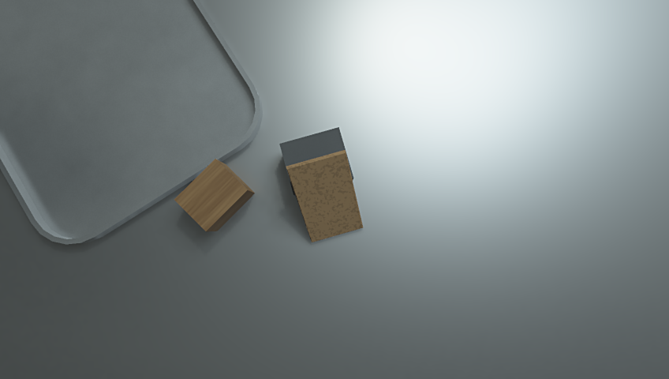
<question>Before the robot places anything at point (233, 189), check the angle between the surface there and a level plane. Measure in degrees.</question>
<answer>0</answer>
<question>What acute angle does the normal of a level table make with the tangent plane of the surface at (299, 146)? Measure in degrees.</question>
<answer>90</answer>
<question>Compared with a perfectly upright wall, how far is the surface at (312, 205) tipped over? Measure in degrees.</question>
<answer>51</answer>
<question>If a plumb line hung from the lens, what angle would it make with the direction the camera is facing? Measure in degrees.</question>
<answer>5</answer>
